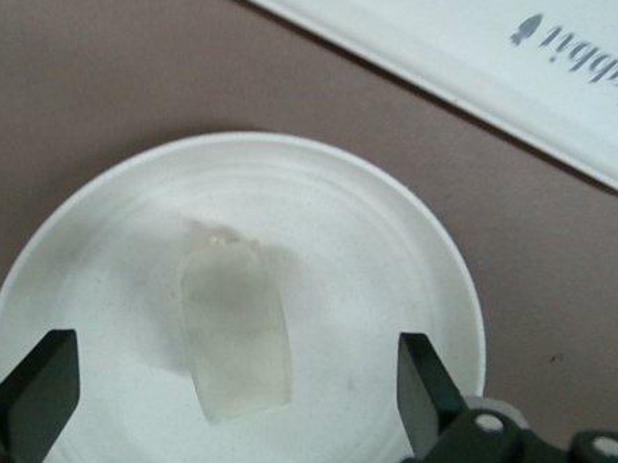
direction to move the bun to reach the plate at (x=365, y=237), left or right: right
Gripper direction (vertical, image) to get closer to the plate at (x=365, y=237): up.
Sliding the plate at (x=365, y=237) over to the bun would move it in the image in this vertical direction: down.
